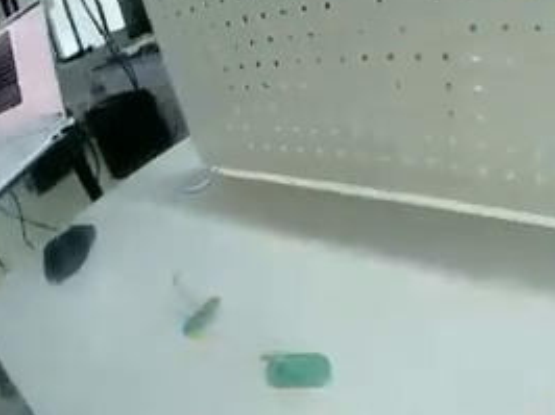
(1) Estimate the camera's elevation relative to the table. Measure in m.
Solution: The camera is at 0.248 m.
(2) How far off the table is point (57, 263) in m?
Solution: It's 0.017 m up.
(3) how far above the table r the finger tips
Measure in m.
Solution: The drop is 0.129 m.
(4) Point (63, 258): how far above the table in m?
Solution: It's 0.018 m up.
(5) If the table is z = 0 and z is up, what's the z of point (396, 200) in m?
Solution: It's 0.000 m up.
